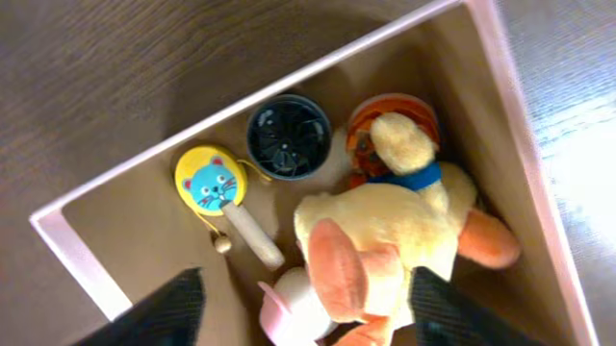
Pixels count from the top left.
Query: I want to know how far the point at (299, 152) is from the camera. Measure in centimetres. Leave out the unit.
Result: 19.4
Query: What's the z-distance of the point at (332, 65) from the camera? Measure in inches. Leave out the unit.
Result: 7.8
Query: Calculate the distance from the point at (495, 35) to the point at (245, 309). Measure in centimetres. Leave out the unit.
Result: 23.4
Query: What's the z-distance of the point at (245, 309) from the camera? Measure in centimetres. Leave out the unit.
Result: 24.2
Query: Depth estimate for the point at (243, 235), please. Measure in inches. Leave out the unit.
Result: 9.0
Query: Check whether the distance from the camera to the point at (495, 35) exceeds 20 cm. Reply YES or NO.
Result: NO.
